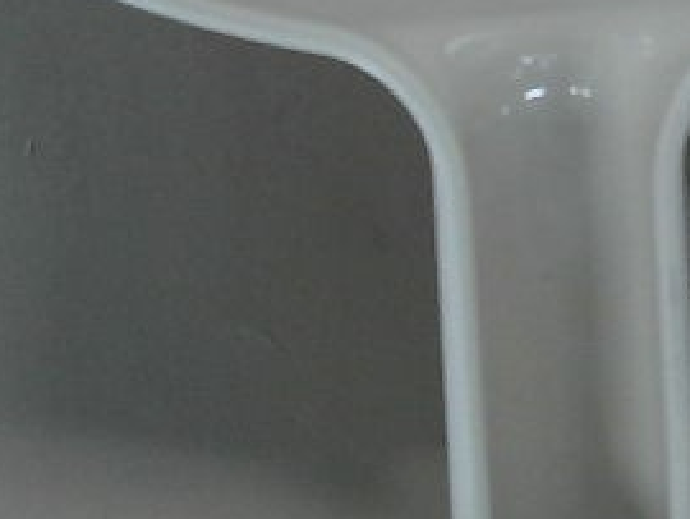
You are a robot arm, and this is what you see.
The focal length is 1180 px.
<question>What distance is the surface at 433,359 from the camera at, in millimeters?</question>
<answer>about 214mm</answer>
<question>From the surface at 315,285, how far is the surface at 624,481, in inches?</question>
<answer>about 3.4in</answer>
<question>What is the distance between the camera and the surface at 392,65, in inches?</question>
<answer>about 5.9in</answer>
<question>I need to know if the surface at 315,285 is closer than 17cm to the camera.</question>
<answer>no</answer>
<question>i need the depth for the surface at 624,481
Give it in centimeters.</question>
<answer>about 14.1cm</answer>
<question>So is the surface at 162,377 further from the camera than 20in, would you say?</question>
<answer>no</answer>
